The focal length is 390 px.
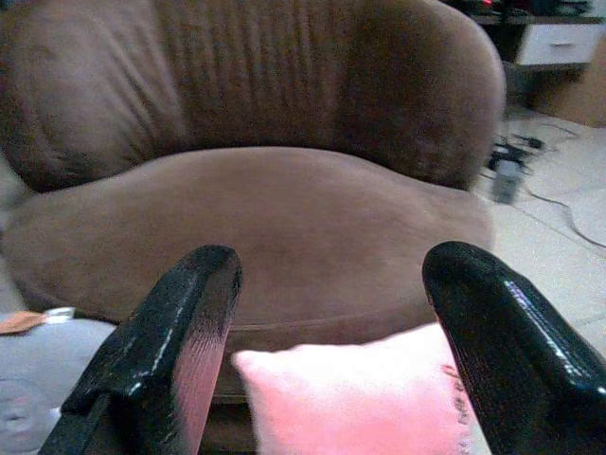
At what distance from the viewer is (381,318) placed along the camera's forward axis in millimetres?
461

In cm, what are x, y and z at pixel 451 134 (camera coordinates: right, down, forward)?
(25.3, -15.9, 66.2)

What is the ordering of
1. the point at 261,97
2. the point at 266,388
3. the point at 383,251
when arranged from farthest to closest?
1. the point at 261,97
2. the point at 383,251
3. the point at 266,388

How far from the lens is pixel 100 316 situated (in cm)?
44.1

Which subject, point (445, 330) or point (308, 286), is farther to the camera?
point (308, 286)

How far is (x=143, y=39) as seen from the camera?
0.75m

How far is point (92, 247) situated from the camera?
0.49 m

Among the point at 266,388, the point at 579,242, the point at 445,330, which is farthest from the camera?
the point at 579,242

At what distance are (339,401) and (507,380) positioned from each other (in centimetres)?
35.3

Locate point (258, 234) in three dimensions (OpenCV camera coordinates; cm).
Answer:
(-5.9, 1.0, 49.5)

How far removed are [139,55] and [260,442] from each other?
70.2cm

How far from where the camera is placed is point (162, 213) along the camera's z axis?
52.6 cm

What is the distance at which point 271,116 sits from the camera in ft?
2.76

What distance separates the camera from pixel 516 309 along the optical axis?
0.07m

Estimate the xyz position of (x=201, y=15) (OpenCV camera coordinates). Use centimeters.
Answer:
(-21.0, -43.0, 78.6)

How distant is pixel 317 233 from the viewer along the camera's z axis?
1.651ft

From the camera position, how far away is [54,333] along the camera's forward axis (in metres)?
0.39

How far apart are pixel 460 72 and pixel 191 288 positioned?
0.69 meters

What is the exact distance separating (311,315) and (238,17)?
0.66 meters

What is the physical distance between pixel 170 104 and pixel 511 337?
0.83 m

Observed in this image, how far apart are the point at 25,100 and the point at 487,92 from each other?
2.402 feet

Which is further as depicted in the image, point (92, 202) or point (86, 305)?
point (92, 202)

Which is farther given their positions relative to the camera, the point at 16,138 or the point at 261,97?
the point at 261,97
